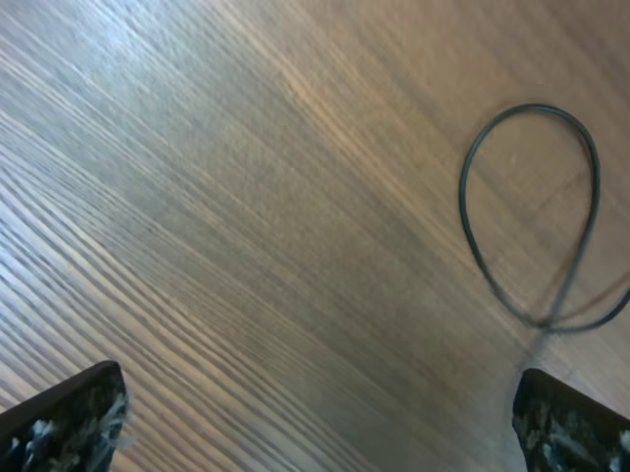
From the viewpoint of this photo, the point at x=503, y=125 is 244mm away.
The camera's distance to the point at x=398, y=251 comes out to 247mm.
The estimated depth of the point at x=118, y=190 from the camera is 219mm.
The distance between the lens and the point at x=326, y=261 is 241mm.
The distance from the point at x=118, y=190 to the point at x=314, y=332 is 130mm.
